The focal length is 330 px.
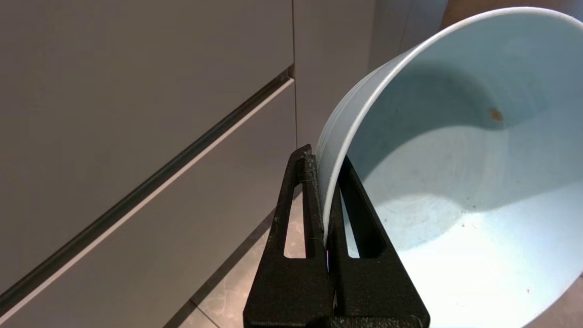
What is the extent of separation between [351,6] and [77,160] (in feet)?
1.74

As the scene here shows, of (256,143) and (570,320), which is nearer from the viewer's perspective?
(256,143)

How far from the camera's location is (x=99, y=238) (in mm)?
396

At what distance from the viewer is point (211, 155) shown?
0.50 metres

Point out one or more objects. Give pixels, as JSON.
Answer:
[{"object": "pale-blue dish", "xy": [472, 190]}]

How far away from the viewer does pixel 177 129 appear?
0.42 meters

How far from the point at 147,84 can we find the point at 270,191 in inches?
16.48

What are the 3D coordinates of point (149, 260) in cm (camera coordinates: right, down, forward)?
(-21.5, 14.6, 49.3)

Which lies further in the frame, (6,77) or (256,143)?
(256,143)

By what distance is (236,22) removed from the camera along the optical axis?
0.42m

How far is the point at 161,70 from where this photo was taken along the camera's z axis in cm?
35.9

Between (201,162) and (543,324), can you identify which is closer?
(201,162)

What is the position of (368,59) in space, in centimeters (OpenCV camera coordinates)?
(18.7, -25.4, 81.9)

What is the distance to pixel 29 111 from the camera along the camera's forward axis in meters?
0.27

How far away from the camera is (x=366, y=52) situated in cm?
78.8

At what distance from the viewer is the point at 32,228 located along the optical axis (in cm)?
31.9

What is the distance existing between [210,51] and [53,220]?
25.2 centimetres

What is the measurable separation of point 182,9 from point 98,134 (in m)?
0.15
